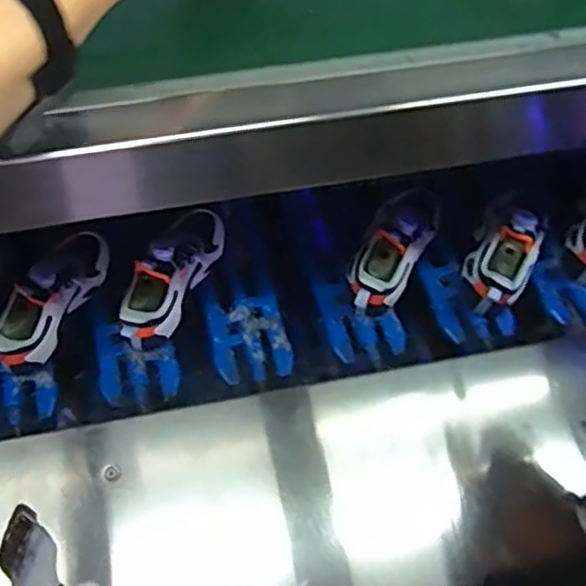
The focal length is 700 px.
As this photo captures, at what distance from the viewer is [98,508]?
1.025 m

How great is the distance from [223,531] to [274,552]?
0.095 m

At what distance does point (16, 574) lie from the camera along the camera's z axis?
407mm

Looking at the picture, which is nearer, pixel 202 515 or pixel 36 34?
pixel 36 34

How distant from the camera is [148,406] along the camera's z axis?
77.4 cm

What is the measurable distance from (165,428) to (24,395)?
0.490m

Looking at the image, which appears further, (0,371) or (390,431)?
(390,431)

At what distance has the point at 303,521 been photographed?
1.257 metres

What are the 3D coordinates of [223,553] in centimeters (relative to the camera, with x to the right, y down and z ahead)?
(-12.5, 46.1, 124.8)

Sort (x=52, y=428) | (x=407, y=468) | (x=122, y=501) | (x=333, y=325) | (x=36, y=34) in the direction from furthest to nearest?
(x=407, y=468), (x=122, y=501), (x=333, y=325), (x=52, y=428), (x=36, y=34)

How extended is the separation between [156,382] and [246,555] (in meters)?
0.592

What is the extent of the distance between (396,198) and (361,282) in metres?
0.167

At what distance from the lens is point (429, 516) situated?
4.541 ft

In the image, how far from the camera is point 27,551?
41.2 cm

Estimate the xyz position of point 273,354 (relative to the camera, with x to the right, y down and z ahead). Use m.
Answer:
(-0.025, 0.072, 0.828)

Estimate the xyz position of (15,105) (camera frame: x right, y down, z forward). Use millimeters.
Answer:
(-146, -99, 352)

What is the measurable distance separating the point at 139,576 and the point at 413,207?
80.4 cm

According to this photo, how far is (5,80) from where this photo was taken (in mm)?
336

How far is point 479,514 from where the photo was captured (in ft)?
3.019

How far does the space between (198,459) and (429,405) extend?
0.466 metres

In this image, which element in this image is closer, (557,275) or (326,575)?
(557,275)

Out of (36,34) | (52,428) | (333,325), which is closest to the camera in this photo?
(36,34)

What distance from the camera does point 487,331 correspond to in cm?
87.7
